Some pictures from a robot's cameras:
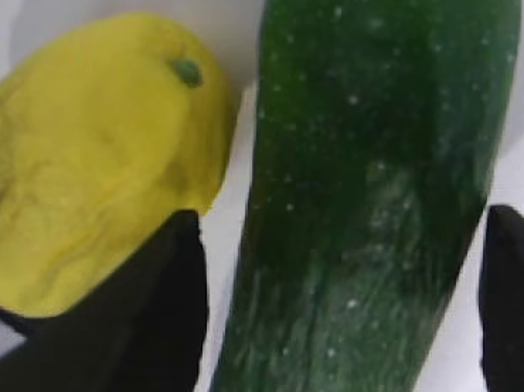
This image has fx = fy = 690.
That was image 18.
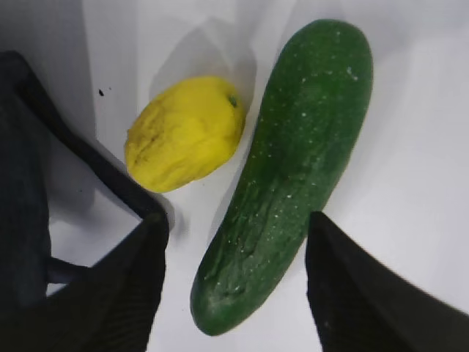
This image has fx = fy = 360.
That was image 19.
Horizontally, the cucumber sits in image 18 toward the right.
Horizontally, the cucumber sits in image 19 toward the right.
